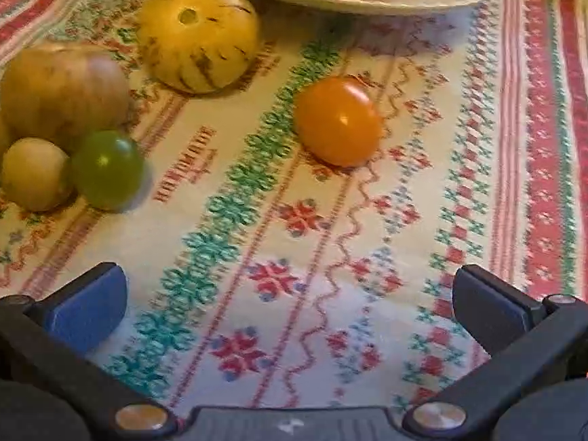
Looking at the orange tomato @ 336,118, how wide is it? Answer: 31 mm
